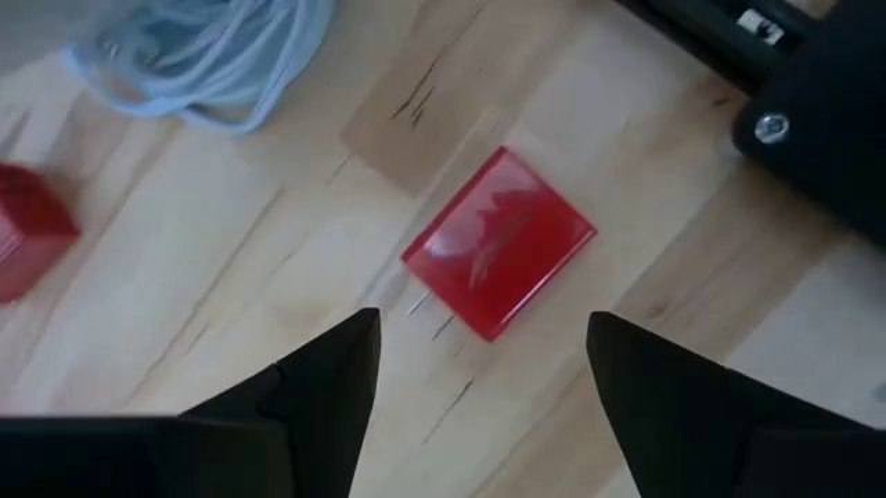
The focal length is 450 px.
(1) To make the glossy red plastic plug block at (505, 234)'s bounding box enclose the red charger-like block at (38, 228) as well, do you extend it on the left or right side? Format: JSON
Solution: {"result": "left"}
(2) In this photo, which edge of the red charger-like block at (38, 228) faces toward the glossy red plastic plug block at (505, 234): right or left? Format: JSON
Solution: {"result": "right"}
